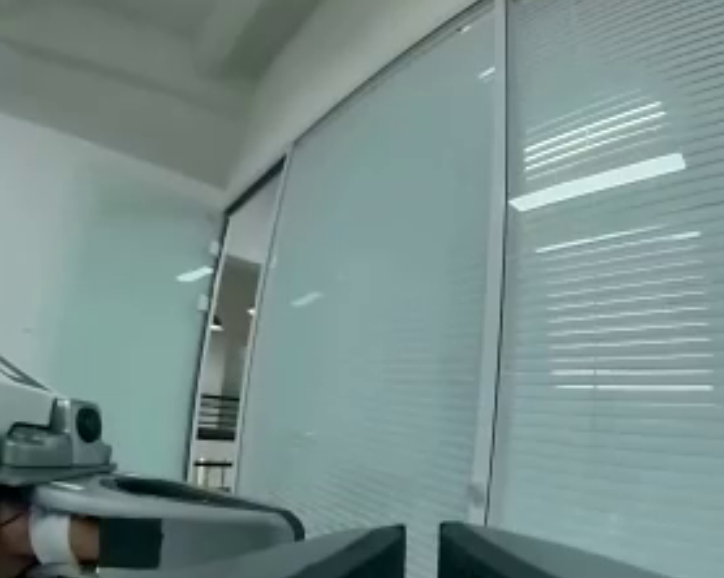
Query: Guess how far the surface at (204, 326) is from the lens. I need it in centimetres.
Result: 266
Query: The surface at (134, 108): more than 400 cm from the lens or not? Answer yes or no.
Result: No
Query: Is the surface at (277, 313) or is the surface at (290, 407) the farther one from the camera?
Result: surface at (277, 313)
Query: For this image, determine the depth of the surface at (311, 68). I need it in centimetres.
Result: 215
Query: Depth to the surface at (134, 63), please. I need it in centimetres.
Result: 269
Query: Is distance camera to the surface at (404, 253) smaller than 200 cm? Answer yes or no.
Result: Yes
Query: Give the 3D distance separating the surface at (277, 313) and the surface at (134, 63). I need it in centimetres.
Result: 253
